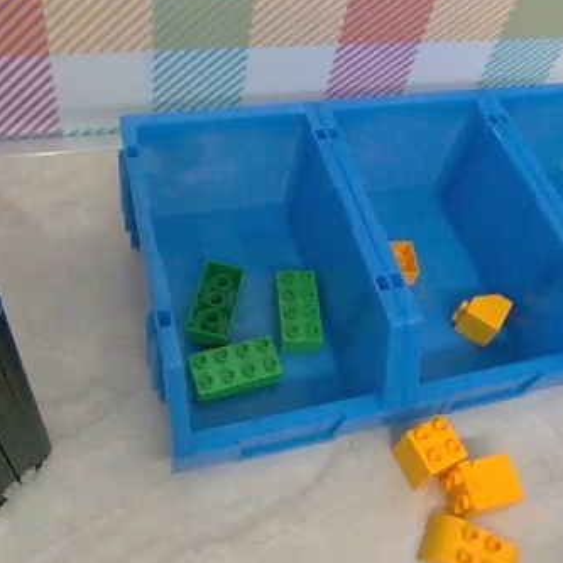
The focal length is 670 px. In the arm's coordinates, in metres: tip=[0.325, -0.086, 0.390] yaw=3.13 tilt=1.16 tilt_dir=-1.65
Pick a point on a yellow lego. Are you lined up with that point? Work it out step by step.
Yellow lego: at (467, 553)
Spot straight below the gripper: below the picture
Offset right in the picture: about 0.177 m
Offset up in the picture: about 0.081 m
Picture right, in the arm's axes = (cos(yaw), sin(yaw)) = (cos(3.13), sin(3.13)) = (-1.000, 0.012)
Picture up, in the arm's axes = (-sin(yaw), cos(yaw)) = (-0.012, -1.000)
Move = offset right * picture right + offset up * picture up = 0.177 * (-1.000, 0.012) + 0.081 * (-0.012, -1.000) = (-0.178, -0.079) m
Goal = tip + move = (0.325, -0.086) + (-0.178, -0.079) = (0.147, -0.165) m
Distance to move = sqrt((-0.178)^2 + (-0.079)^2) = 0.195 m
Lined up (within 0.02 m)? 0.195 >= 0.02, so no
